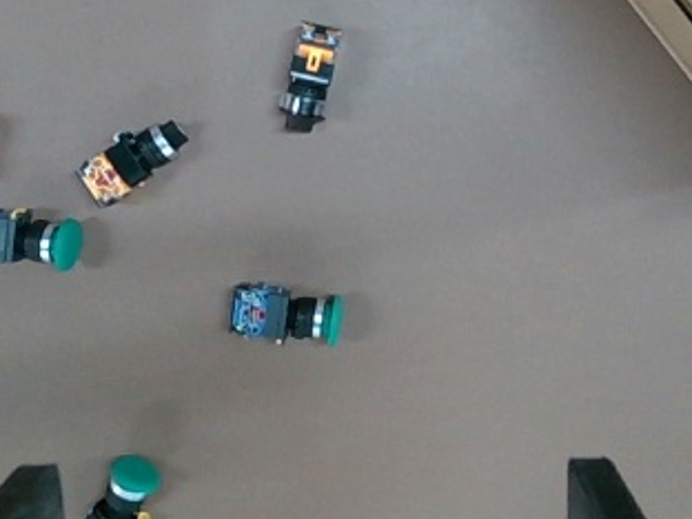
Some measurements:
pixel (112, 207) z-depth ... 64 cm.
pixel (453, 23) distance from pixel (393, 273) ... 19 cm.
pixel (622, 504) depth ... 13 cm.
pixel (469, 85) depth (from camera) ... 62 cm.
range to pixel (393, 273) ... 65 cm.
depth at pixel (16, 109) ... 62 cm.
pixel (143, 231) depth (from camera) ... 64 cm.
